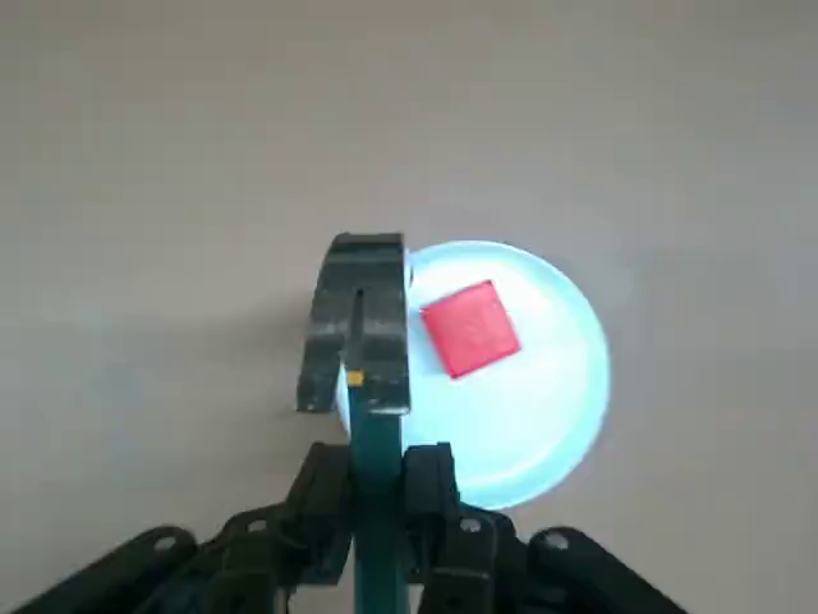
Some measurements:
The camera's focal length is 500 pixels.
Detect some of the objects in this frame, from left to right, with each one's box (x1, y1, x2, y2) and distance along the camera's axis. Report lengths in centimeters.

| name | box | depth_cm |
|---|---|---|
| light blue plate | [403, 242, 610, 509] | 34.4 |
| red cube | [422, 280, 520, 379] | 29.7 |

